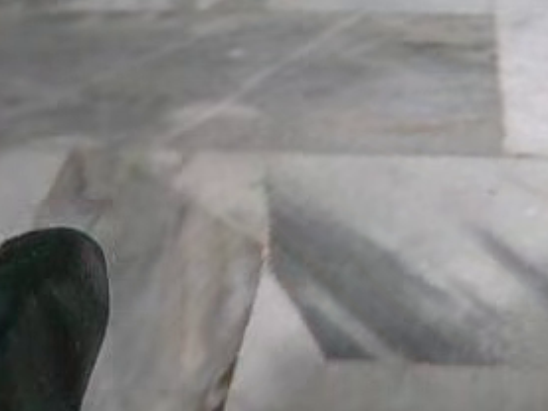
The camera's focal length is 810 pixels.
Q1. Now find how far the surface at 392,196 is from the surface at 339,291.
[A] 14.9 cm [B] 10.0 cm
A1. A

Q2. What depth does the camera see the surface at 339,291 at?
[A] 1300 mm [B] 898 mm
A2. B

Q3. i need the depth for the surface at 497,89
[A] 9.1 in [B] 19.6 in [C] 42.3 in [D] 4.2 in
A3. C

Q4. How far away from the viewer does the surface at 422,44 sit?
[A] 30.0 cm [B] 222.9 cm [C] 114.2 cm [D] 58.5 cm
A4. C

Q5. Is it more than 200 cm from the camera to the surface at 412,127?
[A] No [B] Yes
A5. A

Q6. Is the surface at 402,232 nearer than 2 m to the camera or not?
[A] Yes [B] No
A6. A

